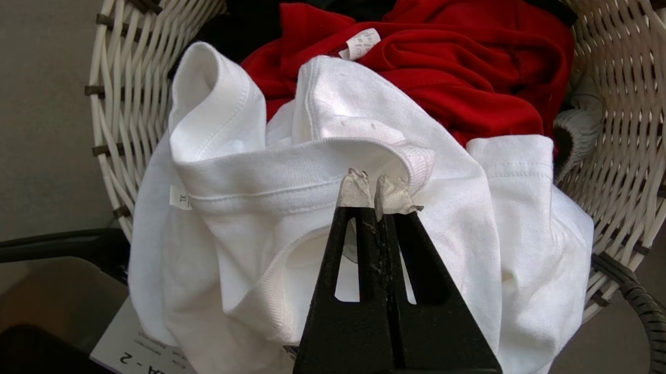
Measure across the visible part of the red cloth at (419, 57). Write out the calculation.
Real span ≈ 18.9 cm
Opposite edges: (279, 39), (567, 77)
Span in pixels = √((567 - 279)² + (77 - 39)²) = 290 px
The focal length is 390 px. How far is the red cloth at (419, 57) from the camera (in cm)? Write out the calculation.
Distance = focal length × real span / span in pixels = 390 × 18.9 / 290 = 25.4 cm
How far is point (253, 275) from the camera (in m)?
0.17
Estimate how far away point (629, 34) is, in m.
0.25
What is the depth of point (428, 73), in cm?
22.3
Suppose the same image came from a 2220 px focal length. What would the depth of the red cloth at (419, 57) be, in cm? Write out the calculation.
Distance = focal length × real span / span in pixels = 2220 × 18.9 / 290 = 144.7 cm
